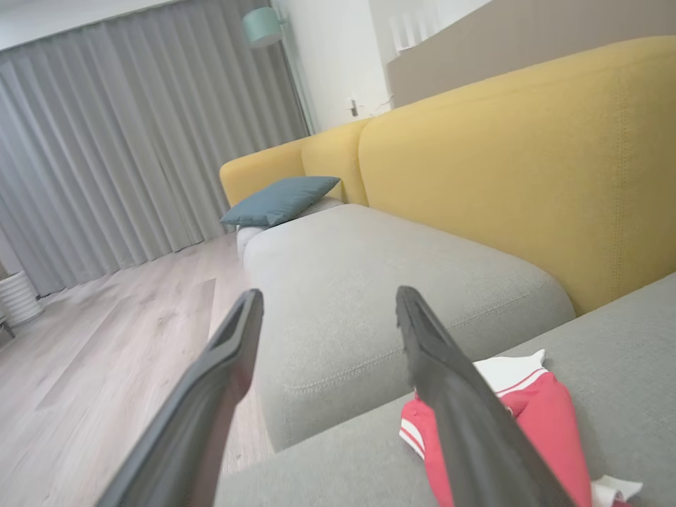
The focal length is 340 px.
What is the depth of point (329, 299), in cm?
68.3
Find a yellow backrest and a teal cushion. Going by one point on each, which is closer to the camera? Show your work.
Yellow backrest: at (546, 162), depth ≈ 59.3 cm
Teal cushion: at (282, 199), depth ≈ 159.3 cm
Compare the depths: 59.3 < 159.3
Closer: yellow backrest
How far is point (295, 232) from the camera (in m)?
1.261
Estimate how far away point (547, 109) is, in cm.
57.0
